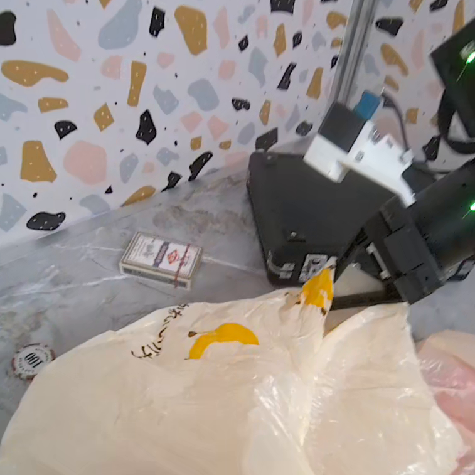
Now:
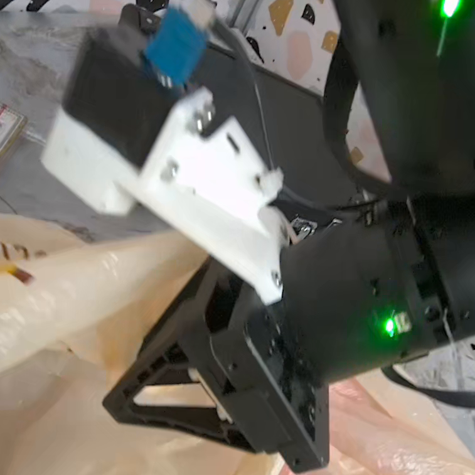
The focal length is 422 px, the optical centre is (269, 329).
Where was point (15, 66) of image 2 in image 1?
[189, 218]
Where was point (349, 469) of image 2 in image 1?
out of view
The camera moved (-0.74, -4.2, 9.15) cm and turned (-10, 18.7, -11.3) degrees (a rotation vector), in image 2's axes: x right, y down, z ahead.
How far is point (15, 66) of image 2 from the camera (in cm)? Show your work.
In image 1: (189, 218)
Lens distortion: small, but non-square pixels can throw off triangulation
Depth by eye: about 41.1 cm
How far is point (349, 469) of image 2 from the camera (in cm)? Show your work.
In image 1: out of view, so can't triangulate
Depth by eye: about 29.8 cm
